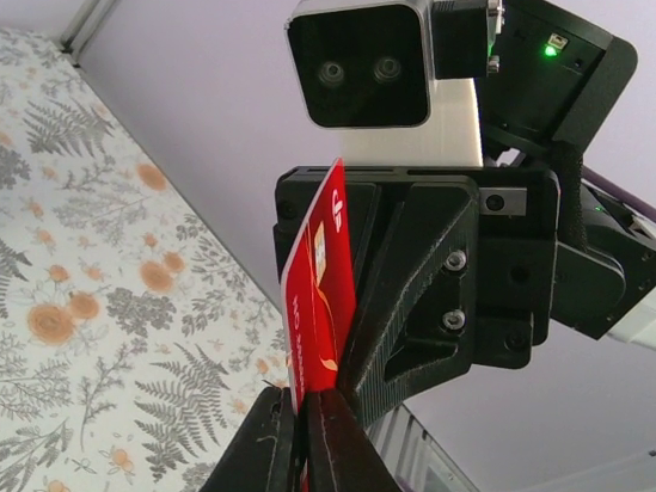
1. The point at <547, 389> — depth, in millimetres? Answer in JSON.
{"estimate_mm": 726}
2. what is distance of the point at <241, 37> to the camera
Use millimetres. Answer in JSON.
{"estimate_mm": 697}
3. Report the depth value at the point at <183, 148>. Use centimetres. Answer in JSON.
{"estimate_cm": 77.2}
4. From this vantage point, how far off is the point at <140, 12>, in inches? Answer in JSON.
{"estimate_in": 28.6}
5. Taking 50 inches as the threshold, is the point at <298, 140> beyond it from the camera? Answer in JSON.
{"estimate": false}
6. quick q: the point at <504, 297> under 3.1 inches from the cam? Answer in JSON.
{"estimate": false}
